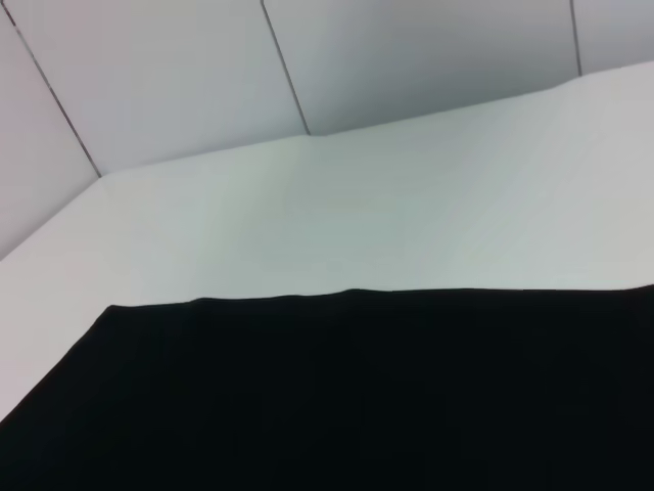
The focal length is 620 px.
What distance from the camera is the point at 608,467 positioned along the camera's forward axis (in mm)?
329

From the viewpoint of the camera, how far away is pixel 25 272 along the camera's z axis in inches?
33.01

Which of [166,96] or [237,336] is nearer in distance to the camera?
[237,336]

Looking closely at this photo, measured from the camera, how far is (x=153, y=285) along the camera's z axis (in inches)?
26.92

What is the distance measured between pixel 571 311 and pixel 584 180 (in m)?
0.192

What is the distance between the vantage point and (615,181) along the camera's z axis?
0.564 metres

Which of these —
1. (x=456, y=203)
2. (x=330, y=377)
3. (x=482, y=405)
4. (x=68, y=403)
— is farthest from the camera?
(x=456, y=203)

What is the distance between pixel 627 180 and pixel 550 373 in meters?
0.250

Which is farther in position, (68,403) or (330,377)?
(68,403)

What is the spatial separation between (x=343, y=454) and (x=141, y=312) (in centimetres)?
32.3

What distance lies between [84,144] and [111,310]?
502mm

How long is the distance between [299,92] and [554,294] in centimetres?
54.8

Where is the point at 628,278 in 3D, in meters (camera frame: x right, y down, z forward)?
(0.213, 0.022, 0.450)

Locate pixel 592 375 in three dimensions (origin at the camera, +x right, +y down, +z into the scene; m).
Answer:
(0.159, 0.079, 0.384)

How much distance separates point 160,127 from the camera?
99.7 centimetres

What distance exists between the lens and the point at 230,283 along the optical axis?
632 mm

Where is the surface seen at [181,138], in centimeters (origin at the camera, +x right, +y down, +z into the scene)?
(-24.4, -17.5, 100.0)

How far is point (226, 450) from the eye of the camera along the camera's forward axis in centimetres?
43.0

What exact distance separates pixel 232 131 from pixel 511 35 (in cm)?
43.2

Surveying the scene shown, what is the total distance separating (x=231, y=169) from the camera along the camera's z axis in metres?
0.922

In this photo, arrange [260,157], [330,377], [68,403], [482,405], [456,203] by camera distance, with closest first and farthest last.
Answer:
1. [482,405]
2. [330,377]
3. [68,403]
4. [456,203]
5. [260,157]

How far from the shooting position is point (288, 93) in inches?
35.41

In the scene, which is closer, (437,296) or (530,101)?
(437,296)
